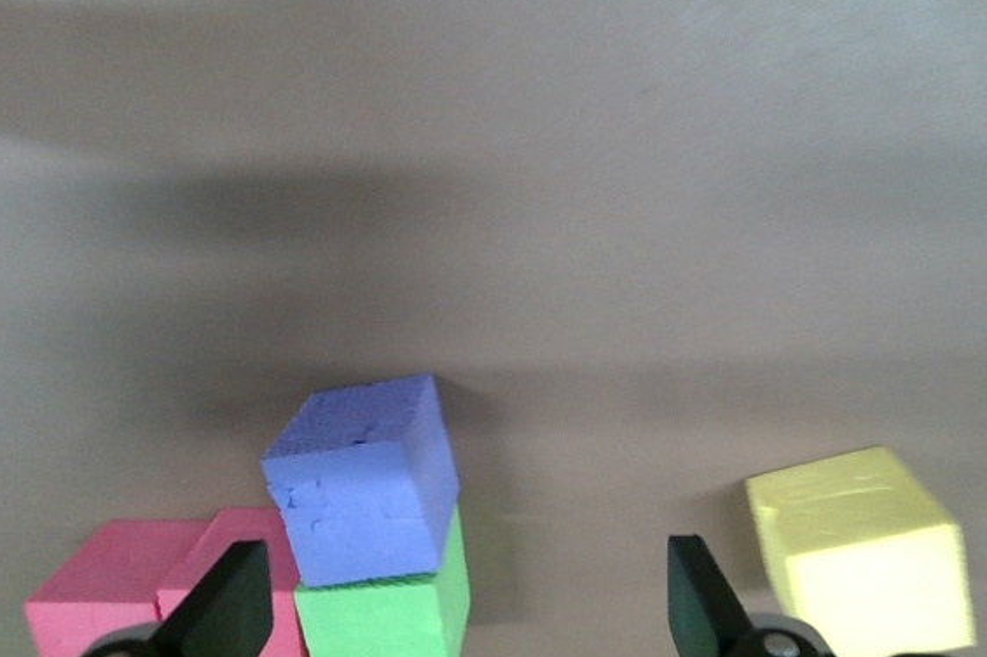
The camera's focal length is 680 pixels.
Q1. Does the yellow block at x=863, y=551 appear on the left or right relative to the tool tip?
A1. Right.

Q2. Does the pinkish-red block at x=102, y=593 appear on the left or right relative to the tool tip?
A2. Left.

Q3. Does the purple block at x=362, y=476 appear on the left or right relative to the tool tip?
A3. Left.

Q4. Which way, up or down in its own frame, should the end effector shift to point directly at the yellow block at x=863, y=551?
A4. Down.

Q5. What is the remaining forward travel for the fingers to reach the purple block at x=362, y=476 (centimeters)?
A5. 9.5 centimeters.

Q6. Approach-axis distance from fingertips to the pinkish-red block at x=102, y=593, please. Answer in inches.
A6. 4.8 inches.

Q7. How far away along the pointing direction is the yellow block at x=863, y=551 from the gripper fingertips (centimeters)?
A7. 8.6 centimeters.

